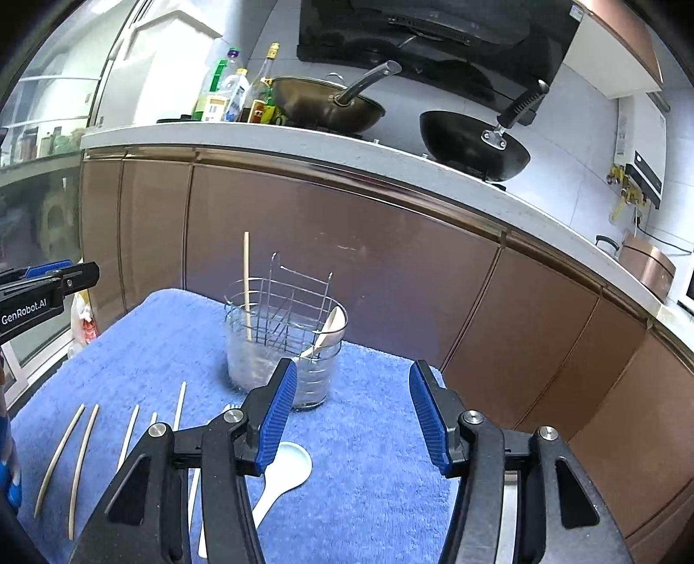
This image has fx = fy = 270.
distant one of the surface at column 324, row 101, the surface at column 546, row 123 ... surface at column 546, row 123
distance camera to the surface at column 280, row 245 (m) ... 0.427
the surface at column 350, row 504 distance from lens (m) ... 0.216
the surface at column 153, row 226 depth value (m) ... 0.440
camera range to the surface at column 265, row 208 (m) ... 0.403
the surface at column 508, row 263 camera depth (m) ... 0.388
